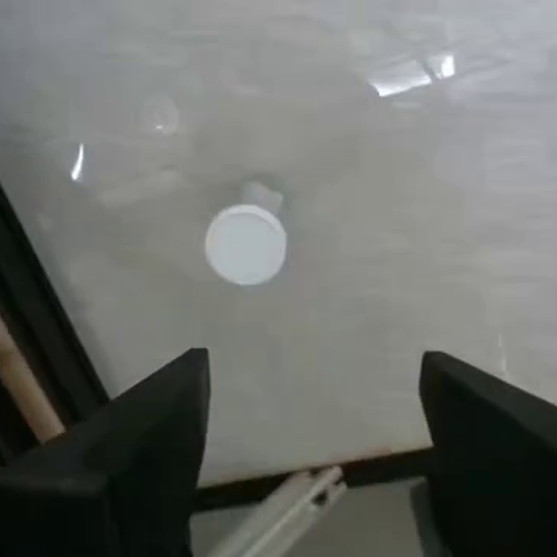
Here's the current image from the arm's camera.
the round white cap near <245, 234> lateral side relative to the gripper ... Left
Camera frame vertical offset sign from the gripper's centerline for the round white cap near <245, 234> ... Up
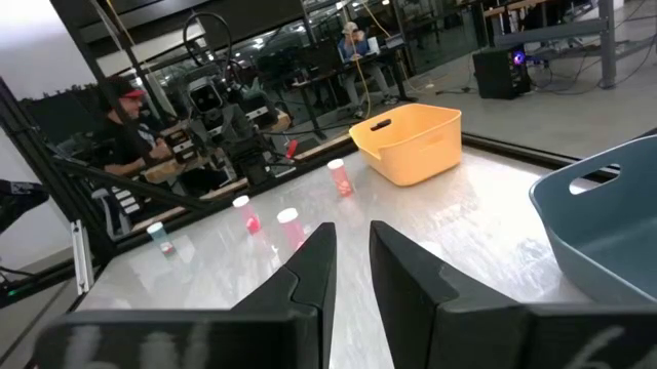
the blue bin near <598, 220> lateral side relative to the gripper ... Right
